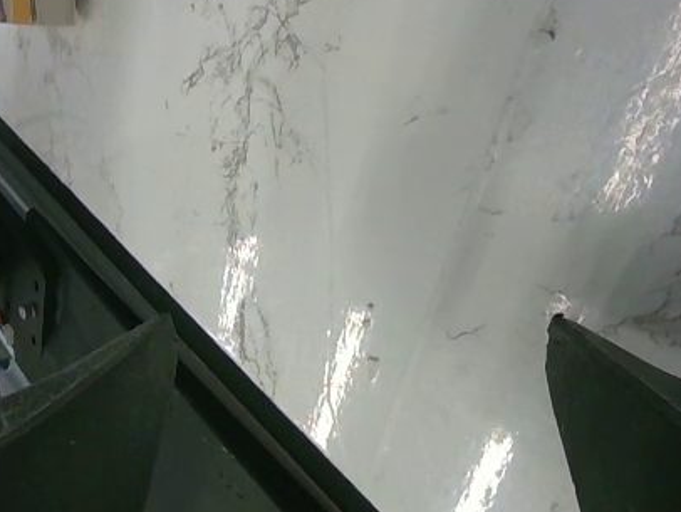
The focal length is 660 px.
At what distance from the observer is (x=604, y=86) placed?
5.61 inches

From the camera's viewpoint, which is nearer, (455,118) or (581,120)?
(581,120)

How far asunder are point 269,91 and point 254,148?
0.073ft

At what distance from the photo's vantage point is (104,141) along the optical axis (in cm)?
31.7

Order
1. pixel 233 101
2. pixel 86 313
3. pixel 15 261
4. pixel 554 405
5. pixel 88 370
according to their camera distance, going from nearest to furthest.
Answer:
pixel 88 370
pixel 554 405
pixel 233 101
pixel 86 313
pixel 15 261

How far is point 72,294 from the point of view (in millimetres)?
370

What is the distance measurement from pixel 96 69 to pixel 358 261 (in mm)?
182

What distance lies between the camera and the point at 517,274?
16.8cm

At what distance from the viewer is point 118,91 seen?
0.982 ft

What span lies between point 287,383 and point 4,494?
0.168m

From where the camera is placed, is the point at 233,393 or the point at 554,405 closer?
the point at 554,405

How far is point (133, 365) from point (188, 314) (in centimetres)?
16.6

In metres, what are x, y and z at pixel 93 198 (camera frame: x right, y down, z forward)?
(-0.126, -0.029, 0.337)

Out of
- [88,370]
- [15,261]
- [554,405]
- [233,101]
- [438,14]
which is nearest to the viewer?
[88,370]

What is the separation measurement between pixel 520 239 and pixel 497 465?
0.066 metres

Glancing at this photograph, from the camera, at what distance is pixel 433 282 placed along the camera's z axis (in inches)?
7.40

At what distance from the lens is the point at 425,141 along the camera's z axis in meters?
0.181

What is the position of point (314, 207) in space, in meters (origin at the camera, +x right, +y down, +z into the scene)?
(-0.008, -0.016, 0.219)

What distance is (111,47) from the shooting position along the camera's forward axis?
0.298 metres

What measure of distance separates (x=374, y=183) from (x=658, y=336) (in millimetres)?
90

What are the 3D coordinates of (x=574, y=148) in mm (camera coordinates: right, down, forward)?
(55, -25, 150)

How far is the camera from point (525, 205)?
0.531ft

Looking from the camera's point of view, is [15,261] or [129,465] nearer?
[129,465]
